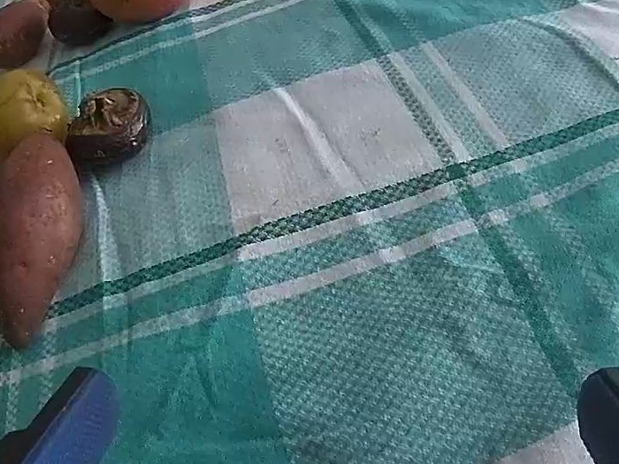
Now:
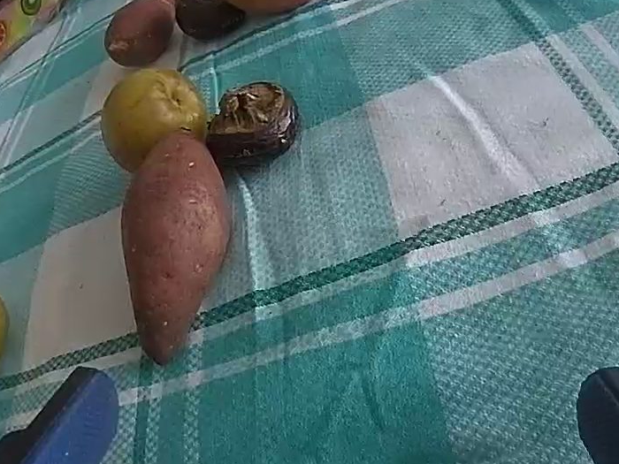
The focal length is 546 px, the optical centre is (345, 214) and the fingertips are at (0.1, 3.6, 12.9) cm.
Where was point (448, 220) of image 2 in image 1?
[279, 218]
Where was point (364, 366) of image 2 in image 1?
[199, 349]
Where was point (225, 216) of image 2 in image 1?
[78, 212]
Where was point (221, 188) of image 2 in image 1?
[76, 186]
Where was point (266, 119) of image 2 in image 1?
[120, 123]
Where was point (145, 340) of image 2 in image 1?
[4, 328]
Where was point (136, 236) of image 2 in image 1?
out of view
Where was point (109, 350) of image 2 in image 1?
out of view
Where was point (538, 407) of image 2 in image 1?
[357, 386]
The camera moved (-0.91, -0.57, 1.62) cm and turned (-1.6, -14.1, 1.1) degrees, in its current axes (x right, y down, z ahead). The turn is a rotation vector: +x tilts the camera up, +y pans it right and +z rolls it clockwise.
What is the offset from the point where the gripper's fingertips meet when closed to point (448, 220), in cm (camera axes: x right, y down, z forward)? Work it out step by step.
Same point in image 1: (279, 218)
Lens distortion: small
With the camera's turn undone = (279, 218) rotated by (1.6, 14.1, -1.1) degrees = (414, 203)
Shift in x = 414 - 448 = -34 px
Pixels from centre = 414 - 345 = 69 px
Depth = (focal length * move right - pixels from centre * move ahead) / shift = (546 * (-0.91) - 69 * 1.62) / (-34) = (-496.86 - 111.78) / (-34) = -608.64 / (-34) = 17.9 cm
Right of the camera = (x - centre x) * depth / focal length = (448 - 345) * 17.9 / 546 = 3.4 cm
Down from the camera = (y - centre y) * depth / focal length = (220 - 214) * 17.9 / 546 = 0.2 cm
From the fingertips = (right, down, depth) - fingertips = (3.4, 0.2, 17.9) - (0.1, 3.6, 12.9) = (3.3, -3.4, 5.0) cm
Between the fingers? no
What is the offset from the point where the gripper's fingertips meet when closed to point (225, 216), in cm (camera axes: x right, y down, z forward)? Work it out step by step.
Same point in image 1: (78, 212)
Lens distortion: large, but it has little effect on this depth
With the camera's turn undone = (78, 212) rotated by (1.6, 14.1, -1.1) degrees = (229, 201)
Shift in y = 201 - 216 = -15 px
Pixels from centre = 201 - 214 = -13 px
Depth = (focal length * move down - pixels from centre * move ahead) / shift = (546 * (-0.57) - (-13) * 1.62) / (-15) = (-311.22 - (-21.06)) / (-15) = -290.16 / (-15) = 19.3 cm
Right of the camera ~ -4.4 cm
Down from the camera ~ 0.1 cm
From the fingertips = (right, down, depth) - fingertips = (-4.4, 0.1, 19.3) - (0.1, 3.6, 12.9) = (-4.5, -3.5, 6.4) cm
Between the fingers? no
